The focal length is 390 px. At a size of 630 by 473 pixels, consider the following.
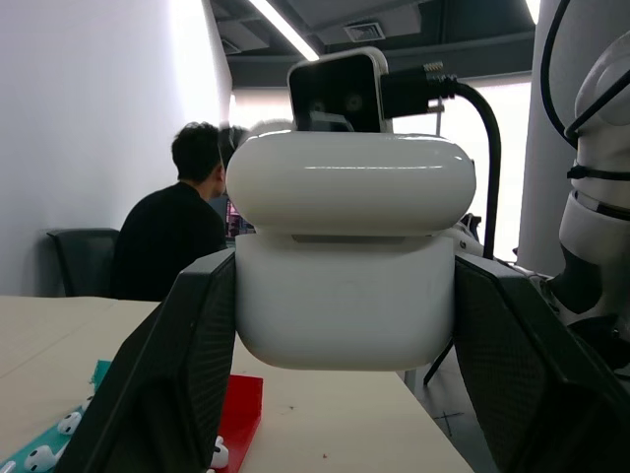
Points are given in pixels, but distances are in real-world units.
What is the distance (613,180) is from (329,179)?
28.4 cm

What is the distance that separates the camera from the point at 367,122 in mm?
190

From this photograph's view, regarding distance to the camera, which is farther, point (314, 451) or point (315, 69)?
point (314, 451)

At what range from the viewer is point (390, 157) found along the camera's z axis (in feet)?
0.25

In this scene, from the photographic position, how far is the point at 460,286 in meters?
0.09

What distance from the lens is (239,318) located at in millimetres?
89

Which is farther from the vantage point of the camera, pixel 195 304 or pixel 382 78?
pixel 382 78

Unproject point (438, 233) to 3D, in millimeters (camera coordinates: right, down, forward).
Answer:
(27, -1, 86)

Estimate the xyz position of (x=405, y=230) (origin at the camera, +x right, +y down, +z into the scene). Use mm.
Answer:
(19, -2, 81)

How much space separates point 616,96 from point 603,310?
16.0 cm

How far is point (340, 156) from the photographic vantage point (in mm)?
78

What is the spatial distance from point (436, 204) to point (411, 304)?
23 mm

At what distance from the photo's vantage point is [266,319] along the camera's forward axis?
0.285 feet

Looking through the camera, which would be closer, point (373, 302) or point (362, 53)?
point (373, 302)

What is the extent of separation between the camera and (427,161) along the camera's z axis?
0.254ft

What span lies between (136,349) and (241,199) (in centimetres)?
3.4

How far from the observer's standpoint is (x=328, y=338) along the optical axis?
0.279ft

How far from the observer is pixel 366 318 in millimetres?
85

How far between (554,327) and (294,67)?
0.17 m

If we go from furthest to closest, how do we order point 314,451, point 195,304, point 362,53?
point 314,451 > point 362,53 > point 195,304

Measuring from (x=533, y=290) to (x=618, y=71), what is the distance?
269mm

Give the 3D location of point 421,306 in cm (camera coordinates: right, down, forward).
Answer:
(2.3, 1.5, 8.4)

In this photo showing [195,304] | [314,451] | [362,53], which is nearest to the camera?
[195,304]
